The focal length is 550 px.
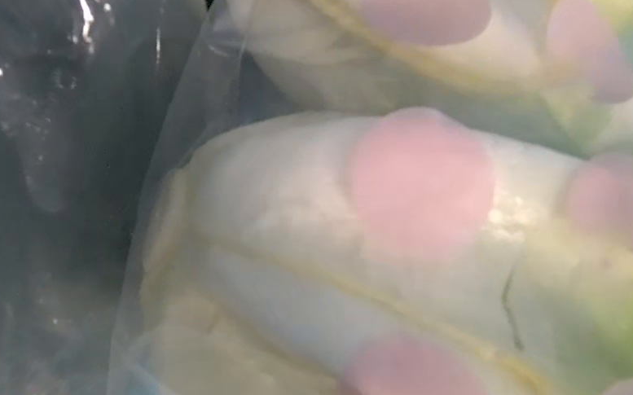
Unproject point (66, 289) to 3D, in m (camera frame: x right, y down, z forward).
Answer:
(-0.052, 0.018, 0.107)

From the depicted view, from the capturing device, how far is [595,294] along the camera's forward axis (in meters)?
0.105

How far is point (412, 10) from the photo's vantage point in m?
0.111

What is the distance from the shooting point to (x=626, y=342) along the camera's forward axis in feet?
0.346

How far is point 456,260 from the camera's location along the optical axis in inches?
3.85

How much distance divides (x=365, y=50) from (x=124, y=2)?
5.1 cm

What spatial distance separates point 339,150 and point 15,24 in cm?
6.0

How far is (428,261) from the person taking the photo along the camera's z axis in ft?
0.316

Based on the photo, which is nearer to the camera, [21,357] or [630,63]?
[21,357]

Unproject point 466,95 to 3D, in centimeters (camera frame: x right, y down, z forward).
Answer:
(2.7, -1.8, 11.3)

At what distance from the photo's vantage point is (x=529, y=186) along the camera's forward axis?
104mm

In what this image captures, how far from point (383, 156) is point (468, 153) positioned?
0.015 meters

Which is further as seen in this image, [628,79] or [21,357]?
[628,79]

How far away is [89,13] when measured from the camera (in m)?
0.101

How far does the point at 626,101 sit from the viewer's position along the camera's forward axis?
121 mm
